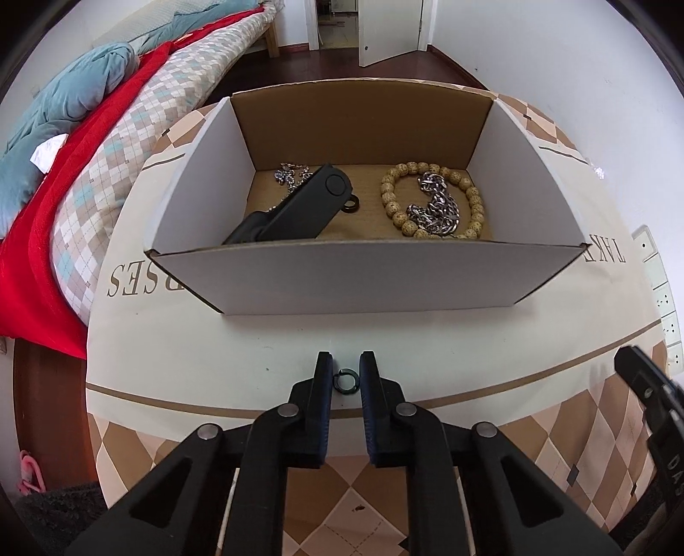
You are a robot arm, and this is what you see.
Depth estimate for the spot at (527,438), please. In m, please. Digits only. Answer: 0.107
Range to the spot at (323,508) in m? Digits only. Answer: 0.100
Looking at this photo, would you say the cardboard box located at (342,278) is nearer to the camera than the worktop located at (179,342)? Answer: Yes.
